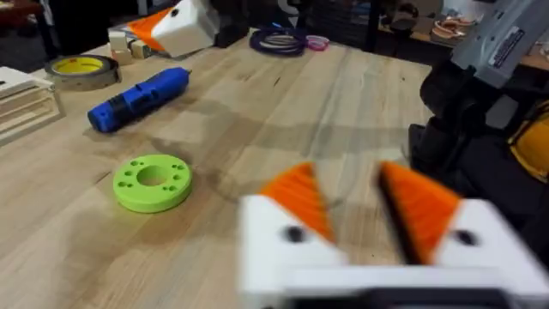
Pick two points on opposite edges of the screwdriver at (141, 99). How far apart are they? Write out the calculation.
Physical span ≈ 4.7 cm
Opposite edges: (134, 85), (148, 112)
Apparent span = sqrt((148 - 134)^2 + (112 - 85)^2) = 30 px
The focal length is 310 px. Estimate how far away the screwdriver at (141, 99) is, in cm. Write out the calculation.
Distance from the camera = focal length * physical span / apparent span = 310 * 4.7 / 30 = 48.6 cm
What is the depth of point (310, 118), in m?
0.564
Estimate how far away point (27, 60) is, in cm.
248.7
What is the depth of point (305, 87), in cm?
66.9
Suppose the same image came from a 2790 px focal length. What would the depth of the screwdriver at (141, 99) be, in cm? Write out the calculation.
Distance from the camera = focal length * physical span / apparent span = 2790 * 4.7 / 30 = 437.1 cm
